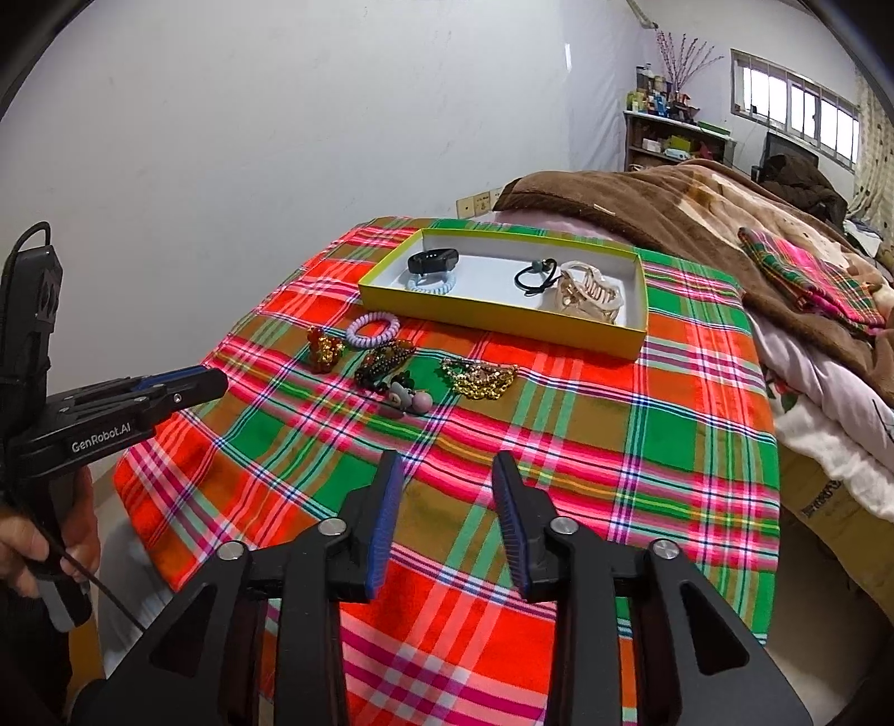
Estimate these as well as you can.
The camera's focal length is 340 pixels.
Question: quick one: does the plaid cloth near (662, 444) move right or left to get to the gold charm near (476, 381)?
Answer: left

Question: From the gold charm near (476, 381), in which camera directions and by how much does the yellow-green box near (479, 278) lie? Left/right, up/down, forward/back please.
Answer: right by 1.5 cm; up by 11.3 cm; forward by 11.0 cm

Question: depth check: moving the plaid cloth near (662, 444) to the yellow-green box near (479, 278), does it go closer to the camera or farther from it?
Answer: farther

